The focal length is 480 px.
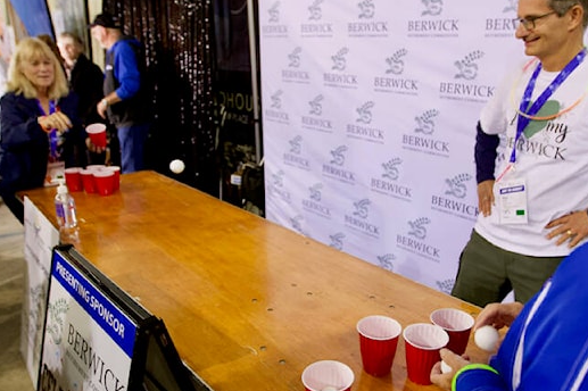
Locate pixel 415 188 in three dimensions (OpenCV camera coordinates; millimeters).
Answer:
(813, -46, 3143)

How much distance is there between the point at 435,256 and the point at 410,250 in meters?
0.20

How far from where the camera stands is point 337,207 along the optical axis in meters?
3.81

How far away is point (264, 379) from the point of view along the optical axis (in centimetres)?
117

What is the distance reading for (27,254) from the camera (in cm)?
247

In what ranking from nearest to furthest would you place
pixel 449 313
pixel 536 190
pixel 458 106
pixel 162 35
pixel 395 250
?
1. pixel 449 313
2. pixel 536 190
3. pixel 458 106
4. pixel 395 250
5. pixel 162 35

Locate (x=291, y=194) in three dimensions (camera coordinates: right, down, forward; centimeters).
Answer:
(-1, 0, 424)

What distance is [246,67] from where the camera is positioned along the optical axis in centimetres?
483

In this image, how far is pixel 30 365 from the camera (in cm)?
243

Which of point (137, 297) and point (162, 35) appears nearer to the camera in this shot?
point (137, 297)

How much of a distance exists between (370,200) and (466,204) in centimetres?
81

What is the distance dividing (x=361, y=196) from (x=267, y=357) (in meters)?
2.43

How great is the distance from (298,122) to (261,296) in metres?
2.59

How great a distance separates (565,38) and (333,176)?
220 centimetres

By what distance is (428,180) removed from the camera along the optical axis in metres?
3.06

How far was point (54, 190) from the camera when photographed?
9.48ft

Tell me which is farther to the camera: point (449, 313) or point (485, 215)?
point (485, 215)

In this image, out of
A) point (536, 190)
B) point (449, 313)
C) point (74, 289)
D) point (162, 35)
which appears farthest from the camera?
point (162, 35)

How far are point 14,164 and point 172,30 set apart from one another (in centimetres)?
293

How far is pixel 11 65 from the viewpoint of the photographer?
3.28m

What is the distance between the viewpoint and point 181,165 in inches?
134

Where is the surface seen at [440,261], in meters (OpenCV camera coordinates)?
(0.97, 0.44, 3.09)
